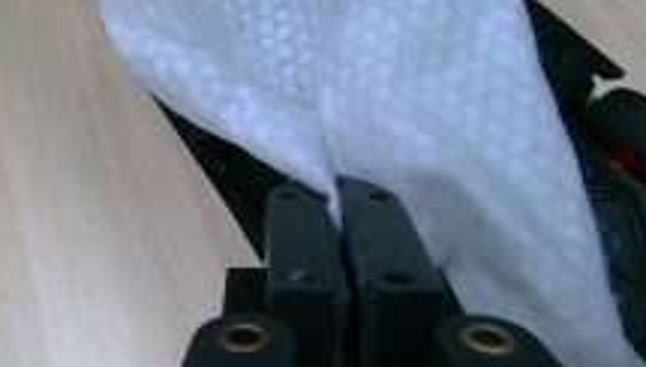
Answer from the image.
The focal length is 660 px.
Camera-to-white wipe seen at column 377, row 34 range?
9.9 centimeters
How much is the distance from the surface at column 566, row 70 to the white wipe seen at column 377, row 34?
2.9 centimeters
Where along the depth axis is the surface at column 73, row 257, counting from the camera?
14.5 centimeters
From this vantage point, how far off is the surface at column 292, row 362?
6.4 centimeters
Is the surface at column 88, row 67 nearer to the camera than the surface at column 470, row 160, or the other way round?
The surface at column 470, row 160
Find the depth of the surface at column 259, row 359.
6.4 centimeters
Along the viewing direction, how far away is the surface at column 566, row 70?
10.1 centimeters
